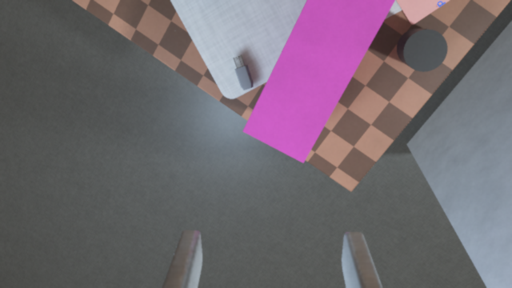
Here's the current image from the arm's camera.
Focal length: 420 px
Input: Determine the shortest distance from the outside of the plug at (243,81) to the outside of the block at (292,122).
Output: Roughly 0.026 metres
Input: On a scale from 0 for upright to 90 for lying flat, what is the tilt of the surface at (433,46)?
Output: Roughly 90°
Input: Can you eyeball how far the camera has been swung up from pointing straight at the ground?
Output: Roughly 20°
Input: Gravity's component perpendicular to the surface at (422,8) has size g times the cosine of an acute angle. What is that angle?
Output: Roughly 0°
